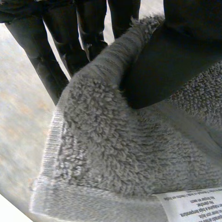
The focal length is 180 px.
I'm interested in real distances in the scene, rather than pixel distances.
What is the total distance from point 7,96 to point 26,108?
7.9 cm

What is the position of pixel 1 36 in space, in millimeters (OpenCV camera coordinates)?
(-405, -276, 681)

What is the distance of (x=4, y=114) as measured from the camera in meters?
0.669

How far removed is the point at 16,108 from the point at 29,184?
0.922ft

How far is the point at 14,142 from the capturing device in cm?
66.8

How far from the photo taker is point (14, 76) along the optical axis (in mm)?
682

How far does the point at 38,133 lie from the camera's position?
0.682 metres

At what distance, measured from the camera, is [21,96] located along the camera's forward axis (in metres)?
0.682

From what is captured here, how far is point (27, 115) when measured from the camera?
68.0 centimetres

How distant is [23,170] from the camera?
2.184ft

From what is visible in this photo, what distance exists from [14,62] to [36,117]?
0.721 feet

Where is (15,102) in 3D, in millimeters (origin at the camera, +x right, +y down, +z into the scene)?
(-349, -30, 677)

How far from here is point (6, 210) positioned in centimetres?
59.9

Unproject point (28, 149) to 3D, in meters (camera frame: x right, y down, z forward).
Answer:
(-0.303, 0.142, 0.673)

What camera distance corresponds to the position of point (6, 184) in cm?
65.4
